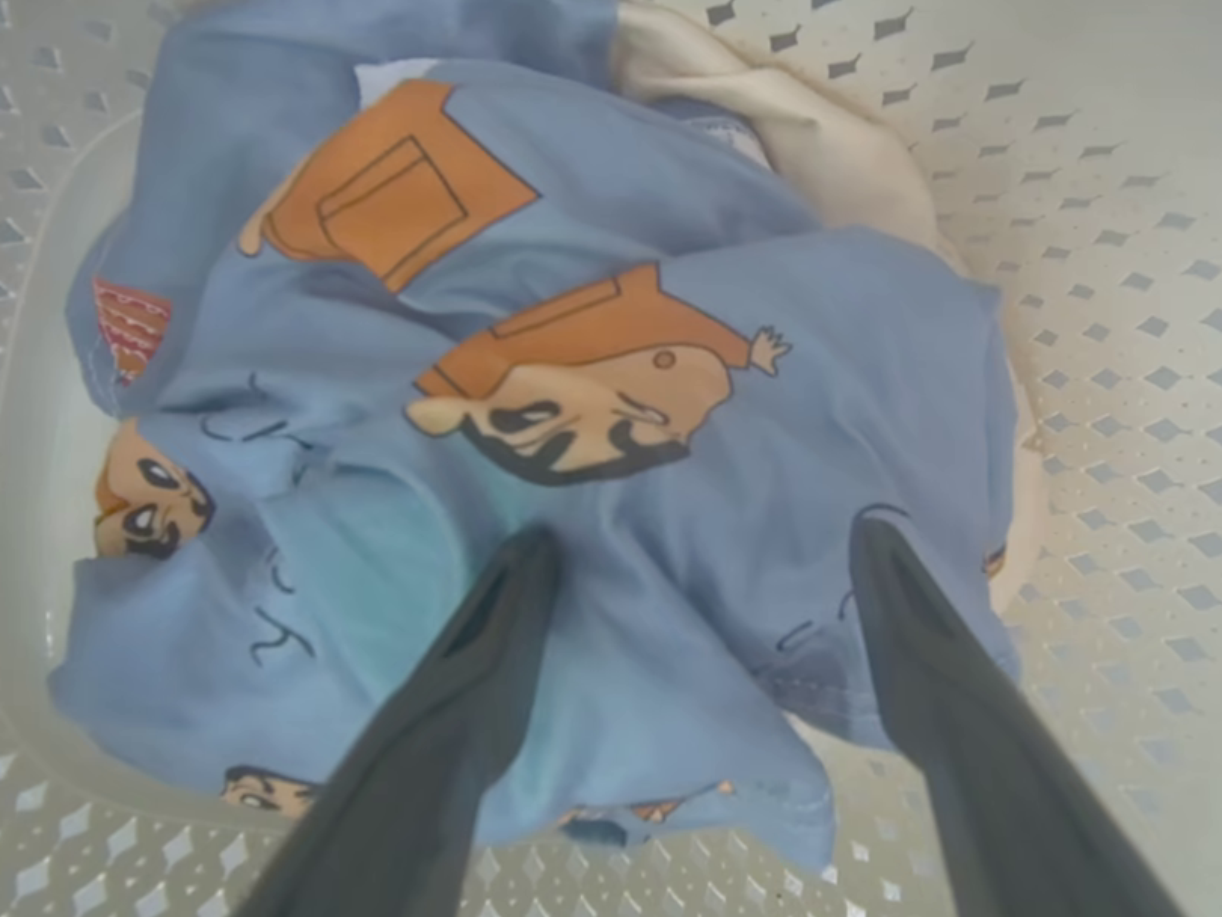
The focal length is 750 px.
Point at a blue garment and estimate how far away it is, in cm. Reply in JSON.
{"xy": [818, 382], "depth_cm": 10.8}
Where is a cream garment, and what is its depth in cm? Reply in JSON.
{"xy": [818, 142], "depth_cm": 14.1}
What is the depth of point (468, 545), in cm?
9.3
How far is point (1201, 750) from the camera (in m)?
0.155
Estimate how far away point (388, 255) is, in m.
0.104
